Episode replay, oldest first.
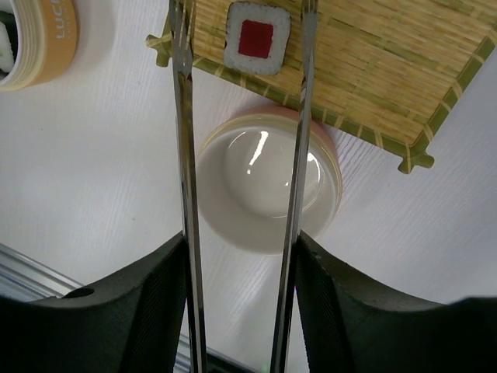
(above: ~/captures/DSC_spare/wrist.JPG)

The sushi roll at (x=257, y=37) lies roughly thirteen centimetres from the fingertips.
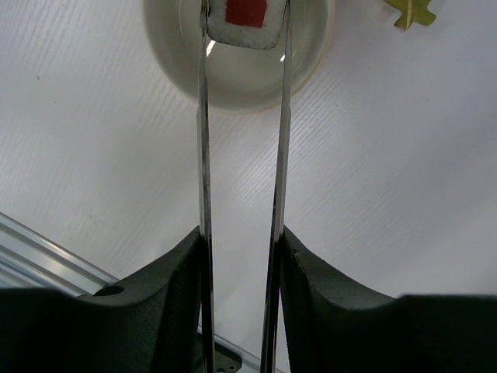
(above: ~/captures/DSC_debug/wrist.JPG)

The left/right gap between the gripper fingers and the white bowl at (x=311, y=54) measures four centimetres to the right.
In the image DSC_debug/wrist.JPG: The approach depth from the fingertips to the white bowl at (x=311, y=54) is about ten centimetres.
